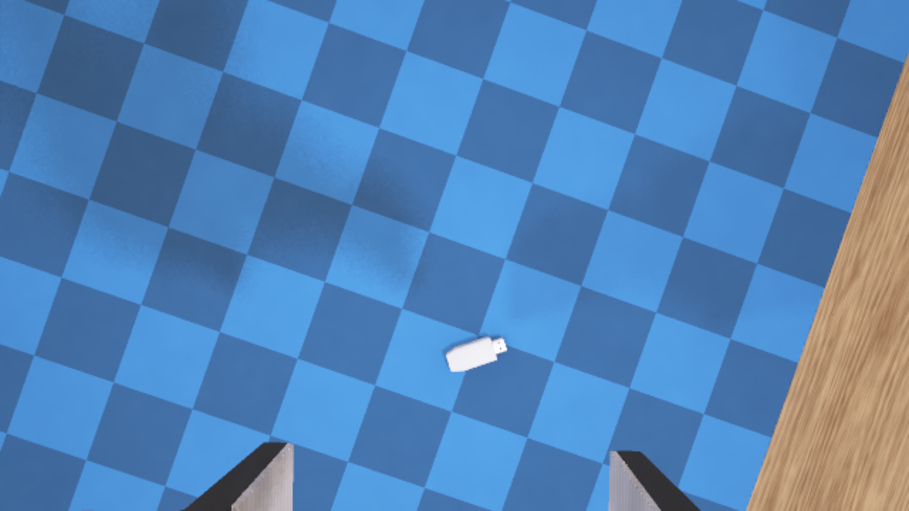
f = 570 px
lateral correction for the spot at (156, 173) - Left
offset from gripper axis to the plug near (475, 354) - 10 mm right / 2 mm up
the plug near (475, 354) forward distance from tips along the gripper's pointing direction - 174 mm
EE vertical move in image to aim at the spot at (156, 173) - Up
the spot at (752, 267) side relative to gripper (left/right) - Right
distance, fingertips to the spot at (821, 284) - 286 mm
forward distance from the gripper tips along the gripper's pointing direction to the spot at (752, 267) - 188 mm
